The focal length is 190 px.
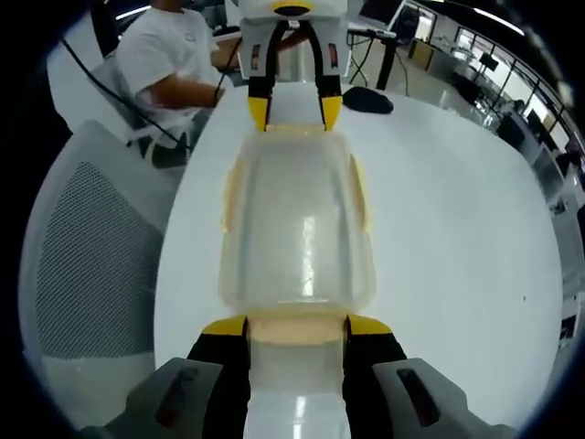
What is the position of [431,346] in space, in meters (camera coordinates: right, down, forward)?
(0.151, 0.134, 0.143)

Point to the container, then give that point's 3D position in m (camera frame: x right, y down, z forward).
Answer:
(297, 229), at (0.001, 0.003, 0.167)

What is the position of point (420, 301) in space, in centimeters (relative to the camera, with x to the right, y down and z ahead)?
(13.4, 8.2, 16.6)

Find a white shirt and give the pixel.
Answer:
(174,55)

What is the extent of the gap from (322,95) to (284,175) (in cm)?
9.1

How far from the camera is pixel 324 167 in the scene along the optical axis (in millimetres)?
192

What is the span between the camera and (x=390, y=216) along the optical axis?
208 millimetres

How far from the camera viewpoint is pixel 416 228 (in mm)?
202

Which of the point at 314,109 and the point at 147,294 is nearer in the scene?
the point at 147,294

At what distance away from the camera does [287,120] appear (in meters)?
0.279

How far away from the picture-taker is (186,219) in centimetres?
20.8

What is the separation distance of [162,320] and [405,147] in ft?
1.354

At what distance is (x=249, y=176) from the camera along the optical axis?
21.5 centimetres

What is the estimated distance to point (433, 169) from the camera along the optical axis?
0.242 m

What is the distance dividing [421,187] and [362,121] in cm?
15.1

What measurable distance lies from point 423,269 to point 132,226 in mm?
347

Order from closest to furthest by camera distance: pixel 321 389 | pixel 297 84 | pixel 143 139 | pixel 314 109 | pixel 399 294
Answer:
pixel 321 389
pixel 399 294
pixel 314 109
pixel 297 84
pixel 143 139

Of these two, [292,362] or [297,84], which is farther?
[297,84]

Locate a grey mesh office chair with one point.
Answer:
(91, 256)

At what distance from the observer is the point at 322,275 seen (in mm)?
150
